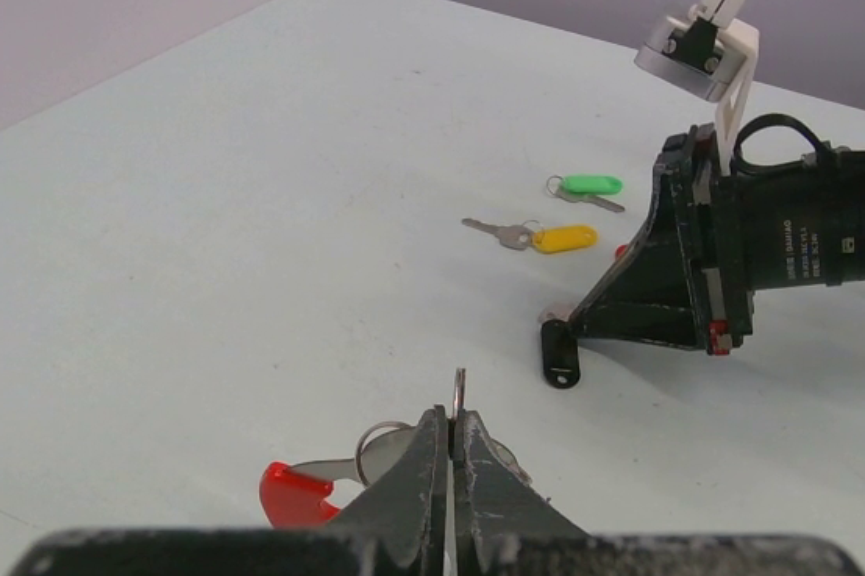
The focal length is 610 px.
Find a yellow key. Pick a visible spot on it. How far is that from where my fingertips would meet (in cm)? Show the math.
Where the fingertips would meet: pixel (450, 422), depth ~ 14.9 cm
Yellow key: pixel (572, 236), depth ~ 43.4 cm
Forward = object depth - fingertip depth = 43.4 - 14.9 = 28.5 cm
Right of the fingertips ~ 8.3 cm
Down from the fingertips ~ -9.8 cm
Distance = sqrt(forward**2 + right**2 + down**2) = sqrt(28.5**2 + 8.3**2 + (-9.8)**2) = 31.3 cm
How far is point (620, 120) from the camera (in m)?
0.546
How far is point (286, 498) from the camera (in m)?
0.183
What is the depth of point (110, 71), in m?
0.566
